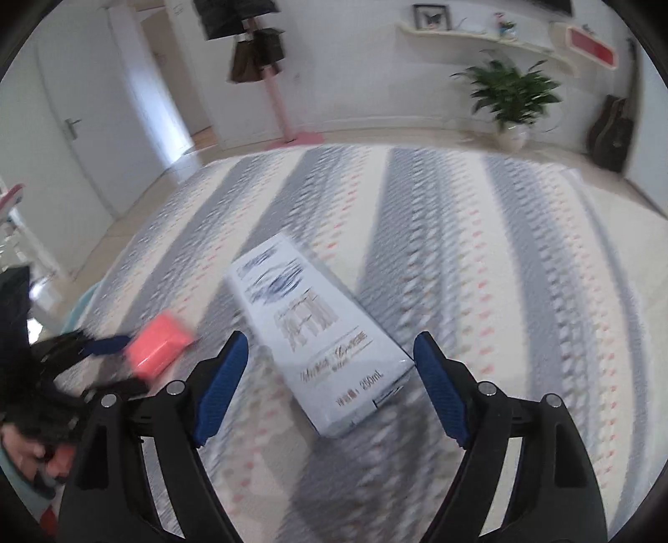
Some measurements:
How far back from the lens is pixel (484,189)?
Depth: 22.8 centimetres.

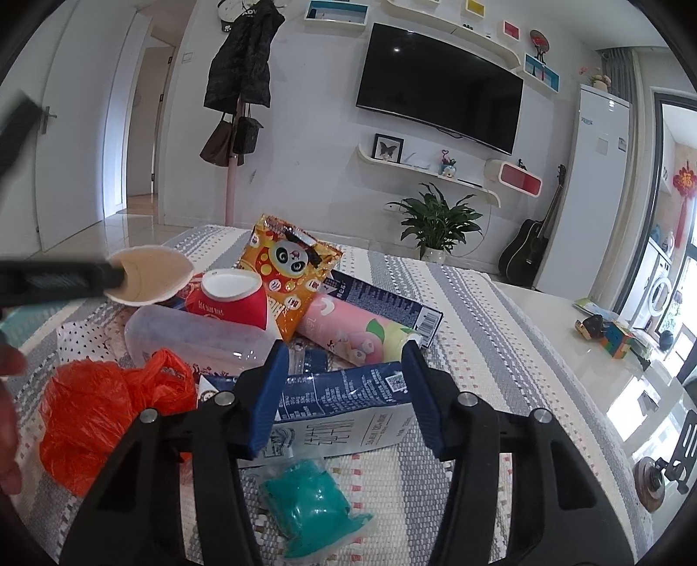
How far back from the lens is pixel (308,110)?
Depth: 139.0 centimetres.

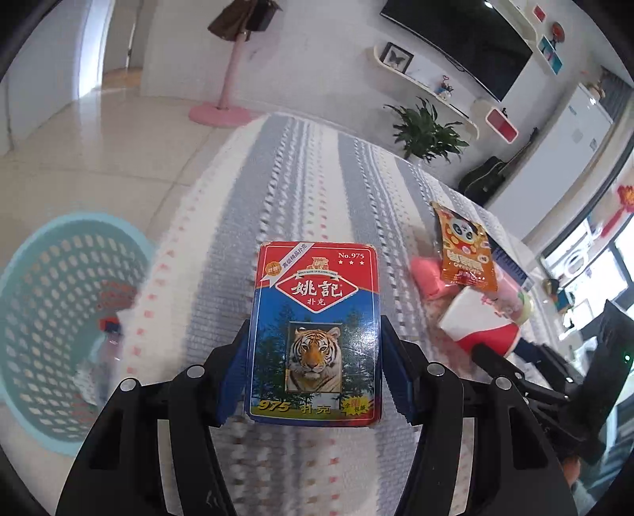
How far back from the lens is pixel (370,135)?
Depth: 152.1 centimetres.

